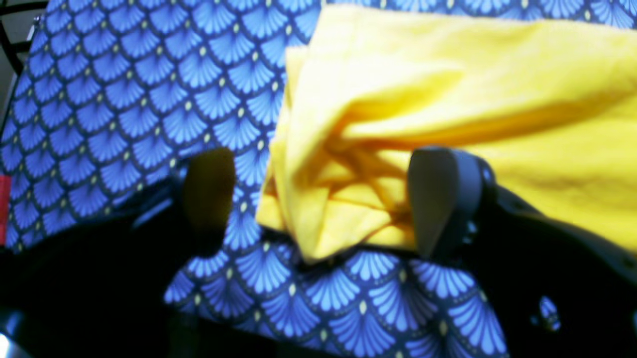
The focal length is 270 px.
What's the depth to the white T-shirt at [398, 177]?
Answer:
not in the image
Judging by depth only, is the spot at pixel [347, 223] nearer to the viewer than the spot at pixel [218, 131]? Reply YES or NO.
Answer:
YES
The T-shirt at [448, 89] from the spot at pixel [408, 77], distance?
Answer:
0.021 meters
